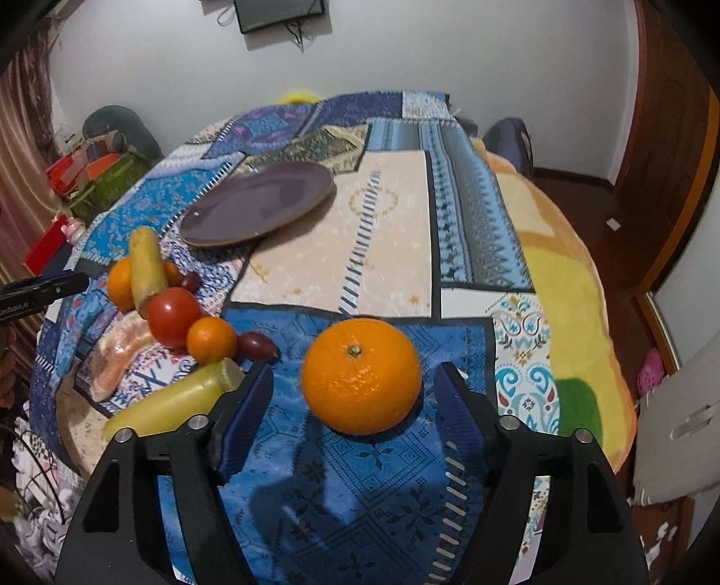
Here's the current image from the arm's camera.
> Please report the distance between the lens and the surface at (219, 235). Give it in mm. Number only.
272
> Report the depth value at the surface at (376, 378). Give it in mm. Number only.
129
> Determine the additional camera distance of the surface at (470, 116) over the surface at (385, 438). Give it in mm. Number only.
979
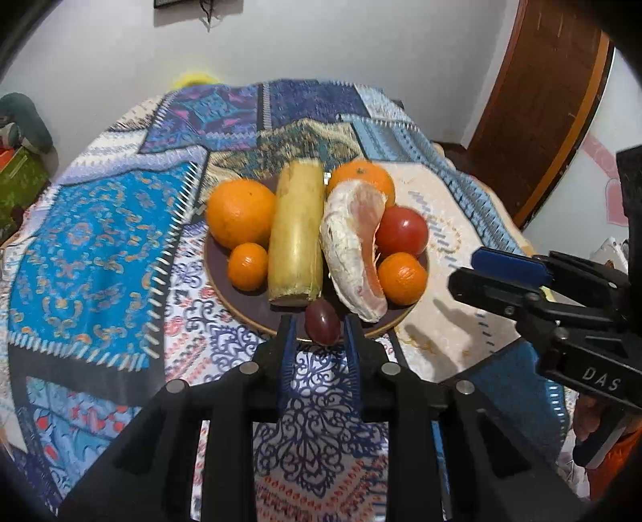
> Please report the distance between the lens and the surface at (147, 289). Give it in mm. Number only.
165
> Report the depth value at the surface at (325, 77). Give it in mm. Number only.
1058
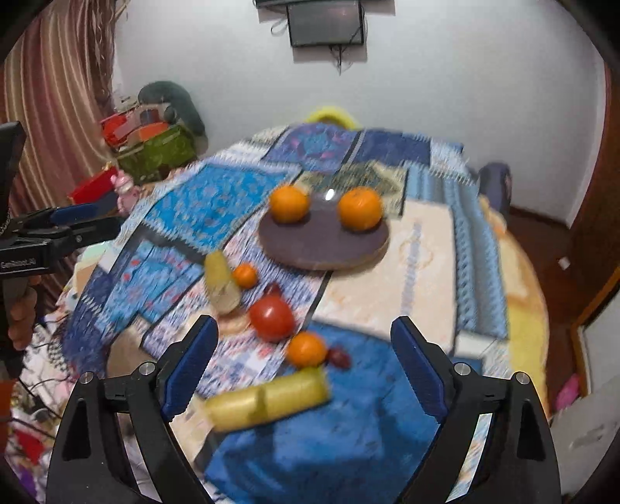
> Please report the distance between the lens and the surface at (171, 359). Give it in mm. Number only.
72
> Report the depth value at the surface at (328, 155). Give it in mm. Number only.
576
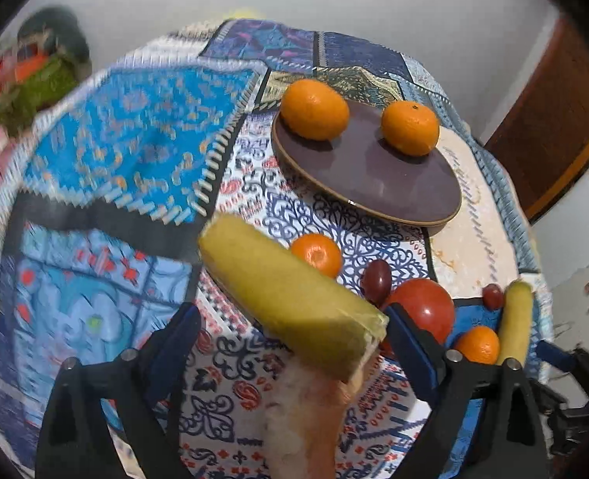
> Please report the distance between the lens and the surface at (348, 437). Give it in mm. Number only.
96
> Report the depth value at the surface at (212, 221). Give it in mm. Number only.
129
